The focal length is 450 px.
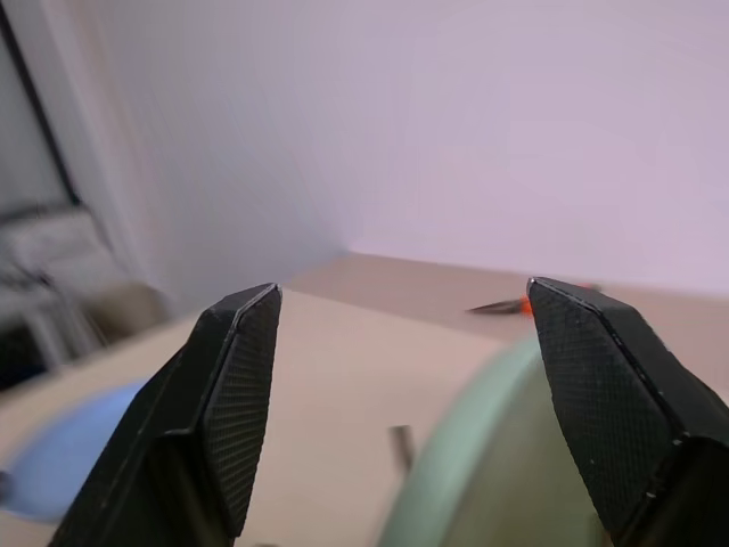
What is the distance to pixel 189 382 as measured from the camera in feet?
0.21

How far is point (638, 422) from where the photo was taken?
6.3cm

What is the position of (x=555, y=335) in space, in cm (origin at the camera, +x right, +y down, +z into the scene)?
(3.9, 1.3, 9.0)

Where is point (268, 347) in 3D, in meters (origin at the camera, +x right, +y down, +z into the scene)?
(-0.018, 0.015, 0.090)

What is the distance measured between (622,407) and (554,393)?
2.4 centimetres

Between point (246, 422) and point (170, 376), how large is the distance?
0.02 m

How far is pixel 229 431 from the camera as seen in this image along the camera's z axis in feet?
0.22

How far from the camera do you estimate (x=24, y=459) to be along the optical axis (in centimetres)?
44.6

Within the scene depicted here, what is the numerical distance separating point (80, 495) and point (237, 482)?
0.072ft

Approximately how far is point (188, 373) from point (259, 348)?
0.02 meters

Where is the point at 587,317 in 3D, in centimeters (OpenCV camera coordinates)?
(3.9, 0.8, 7.6)

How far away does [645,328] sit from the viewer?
71 mm

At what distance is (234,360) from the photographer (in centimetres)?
6.8

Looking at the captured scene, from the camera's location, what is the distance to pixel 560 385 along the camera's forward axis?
8.6 cm

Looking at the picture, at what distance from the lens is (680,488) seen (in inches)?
2.31

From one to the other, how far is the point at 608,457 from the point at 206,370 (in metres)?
0.06

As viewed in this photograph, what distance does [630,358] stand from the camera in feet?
0.22
